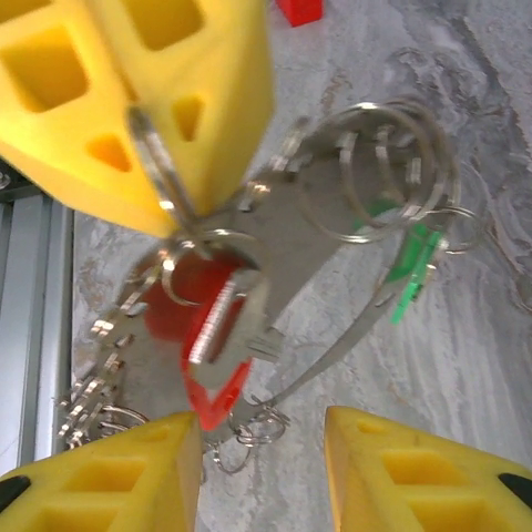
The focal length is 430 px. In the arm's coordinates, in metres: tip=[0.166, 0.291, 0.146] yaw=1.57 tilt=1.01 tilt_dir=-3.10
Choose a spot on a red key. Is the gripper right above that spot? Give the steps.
Red key: pixel (203, 338)
Going straight down, the gripper lands at: (287, 490)
Offset right in the picture ~ -0.009 m
Offset up in the picture ~ 0.011 m
Picture right, in the arm's axes = (cos(yaw), sin(yaw)) = (cos(1.57), sin(1.57)) = (0.001, 1.000)
Picture up, in the arm's axes = (-sin(yaw), cos(yaw)) = (-1.000, 0.001)
Move = offset right * picture right + offset up * picture up = -0.009 * (0.001, 1.000) + 0.011 * (-1.000, 0.001) = (-0.011, -0.009) m
Target = tip + move = (0.166, 0.291) + (-0.011, -0.009) = (0.155, 0.282) m
Distance to move = sqrt((-0.011)**2 + (-0.009)**2) = 0.014 m
Lined up (within 0.02 m)? 0.014 < 0.02, so yes
